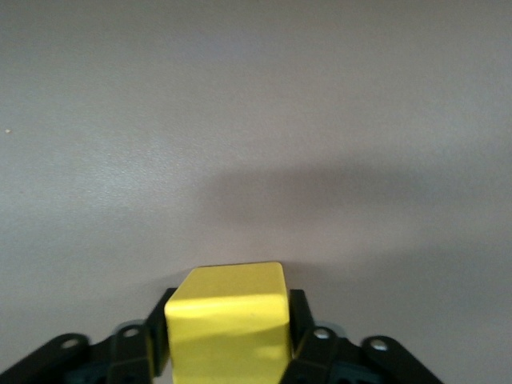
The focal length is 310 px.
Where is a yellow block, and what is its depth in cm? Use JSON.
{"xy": [228, 316], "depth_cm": 12.0}
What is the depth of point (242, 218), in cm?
16.7
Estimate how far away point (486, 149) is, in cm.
16.1
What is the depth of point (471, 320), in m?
0.167
